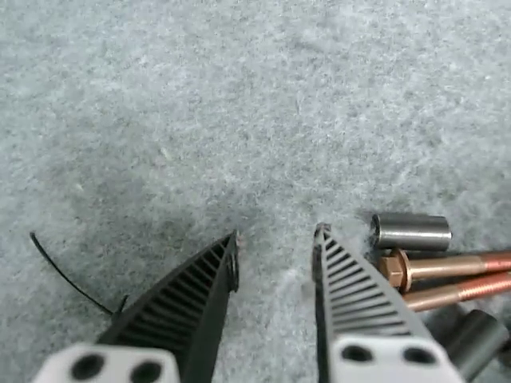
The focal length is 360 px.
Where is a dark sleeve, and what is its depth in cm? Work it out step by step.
Position in the image: (411, 230)
Opposite edges: (410, 249), (412, 213)
Apparent size = √((412 − 410)² + (249 − 213)²) = 36 px
True size ≈ 1.7 cm
Depth = focal length × true size ÷ apparent size = 360 × 1.7 ÷ 36 = 17.0 cm
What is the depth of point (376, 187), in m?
0.194
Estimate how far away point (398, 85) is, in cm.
22.7
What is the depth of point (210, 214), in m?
0.191
